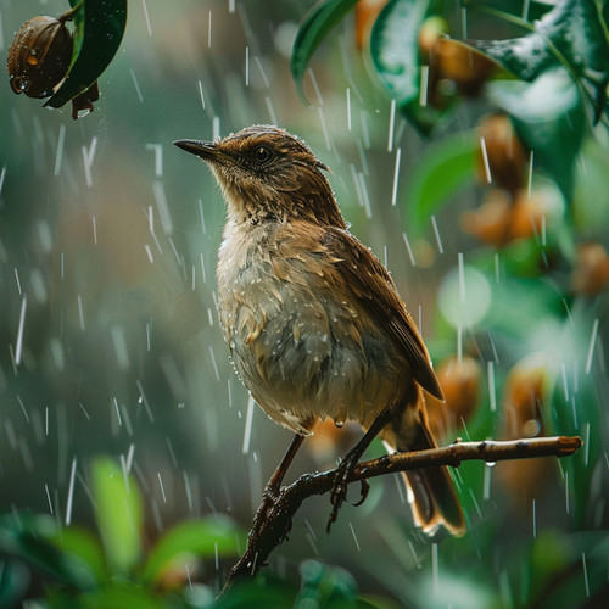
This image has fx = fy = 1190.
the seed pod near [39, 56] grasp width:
22 mm.
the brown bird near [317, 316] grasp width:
59 mm.
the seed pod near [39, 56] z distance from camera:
323 mm.
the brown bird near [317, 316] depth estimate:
383 mm.
